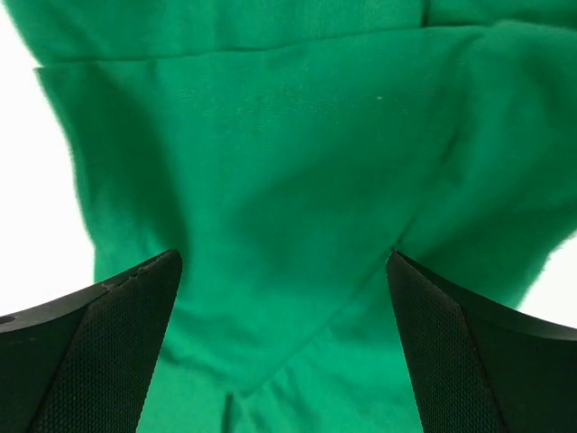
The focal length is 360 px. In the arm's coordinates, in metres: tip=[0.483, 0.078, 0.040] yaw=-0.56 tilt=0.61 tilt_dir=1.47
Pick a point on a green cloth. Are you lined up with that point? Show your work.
Green cloth: pixel (279, 140)
Where the gripper would land, going straight down: (288, 251)
Gap right in the image: about -0.003 m
Gap up in the image: about 0.049 m
Image right, in the arm's axes = (cos(yaw), sin(yaw)) = (cos(-0.56), sin(-0.56)) = (0.847, -0.531)
Image up, in the arm's axes = (-sin(yaw), cos(yaw)) = (0.531, 0.847)
Move = gap right * image right + gap up * image up = -0.003 * (0.847, -0.531) + 0.049 * (0.531, 0.847) = (0.023, 0.043) m
New position = tip + move = (0.483, 0.078) + (0.023, 0.043) = (0.506, 0.121) m
Length of the move = sqrt(0.023^2 + 0.043^2) = 0.049 m
Lined up (within 0.02 m)? 0.049 >= 0.02, so no
